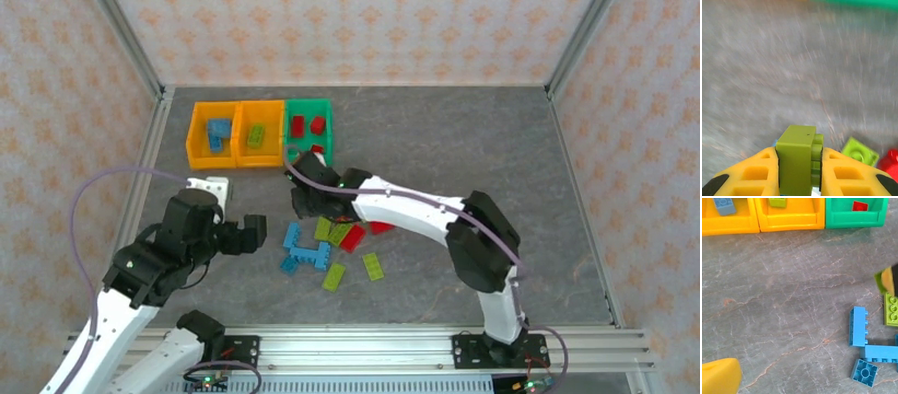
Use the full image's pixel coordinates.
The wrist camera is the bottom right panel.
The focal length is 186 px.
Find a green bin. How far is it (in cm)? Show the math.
Pixel: (854, 219)
Opposite edges: (825, 206), (886, 206)
Apparent size = 886 - 825 = 61 px
Real size ≈ 12.0 cm
Distance from the camera = focal length · real size / apparent size = 186 · 12.0 / 61 = 36.6 cm
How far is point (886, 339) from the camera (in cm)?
32.3
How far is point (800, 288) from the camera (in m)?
0.338
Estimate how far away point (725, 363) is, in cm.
8.3
